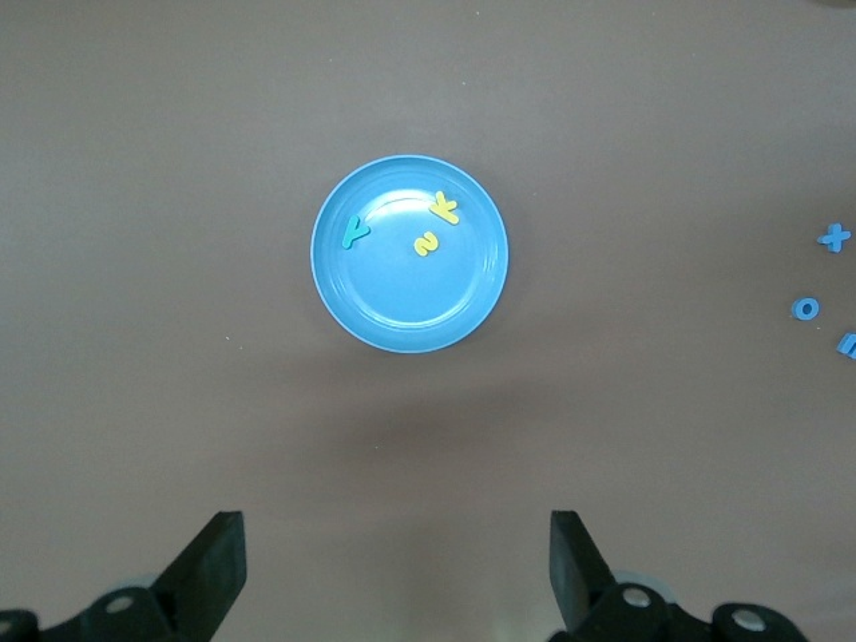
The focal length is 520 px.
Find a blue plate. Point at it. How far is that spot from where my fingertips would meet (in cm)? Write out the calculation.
Where the fingertips would meet: at (399, 522), depth ~ 16.4 cm
Blue plate: at (401, 301), depth ~ 54.7 cm
Forward = object depth - fingertip depth = 54.7 - 16.4 = 38.3 cm
Right of the fingertips ~ -2.1 cm
Down from the fingertips ~ -8.9 cm
Total distance = sqrt(forward**2 + right**2 + down**2) = sqrt(38.3**2 + (-2.1)**2 + (-8.9)**2) = 39.4 cm
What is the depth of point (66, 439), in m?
0.58
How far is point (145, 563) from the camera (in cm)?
60.8
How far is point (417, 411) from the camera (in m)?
0.58
